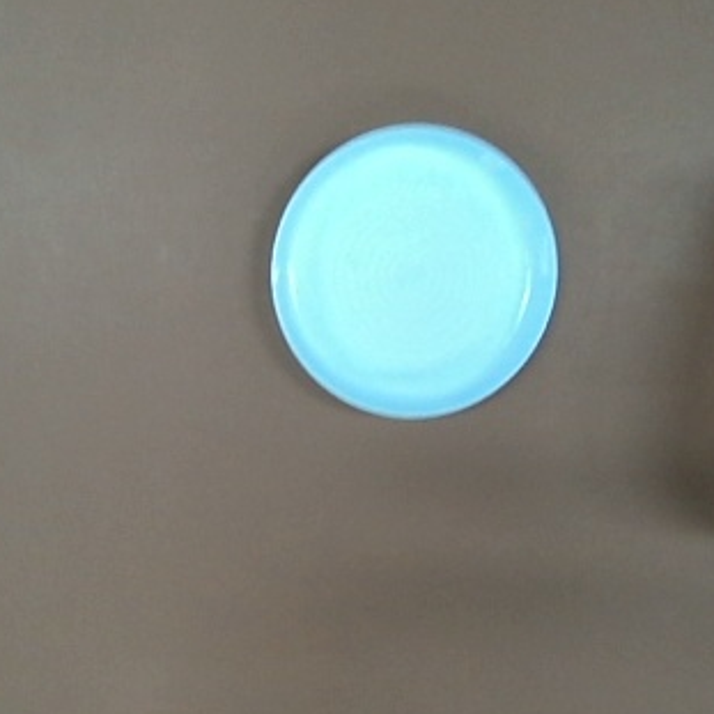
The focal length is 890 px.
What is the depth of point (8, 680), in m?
0.627
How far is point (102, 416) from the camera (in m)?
0.601
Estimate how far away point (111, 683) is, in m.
0.629
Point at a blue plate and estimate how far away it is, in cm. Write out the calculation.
Location: (414, 249)
Edge pixels: (414, 125), (414, 416)
Size in the image = 416 - 125 = 291 px
Actual size ~ 18.7 cm
Depth = focal length * actual size / size in the image = 890 * 18.7 / 291 = 57.2 cm
